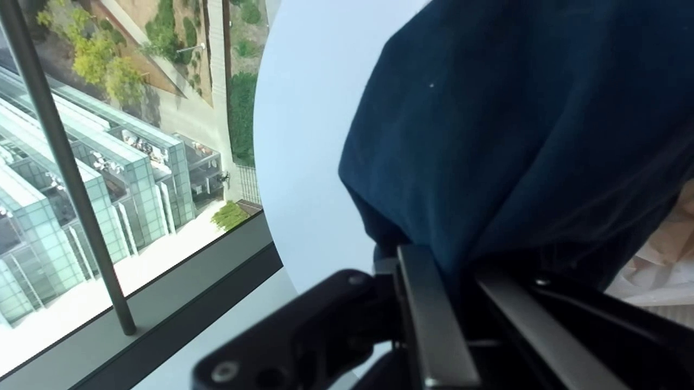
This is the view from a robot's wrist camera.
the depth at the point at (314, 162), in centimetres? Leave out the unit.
64.5
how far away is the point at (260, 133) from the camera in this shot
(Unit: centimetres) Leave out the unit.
70.2
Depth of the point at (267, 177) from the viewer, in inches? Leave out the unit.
29.5
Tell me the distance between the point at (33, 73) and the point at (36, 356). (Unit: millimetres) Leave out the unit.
954
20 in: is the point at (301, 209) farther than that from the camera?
yep
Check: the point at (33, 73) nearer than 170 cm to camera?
yep
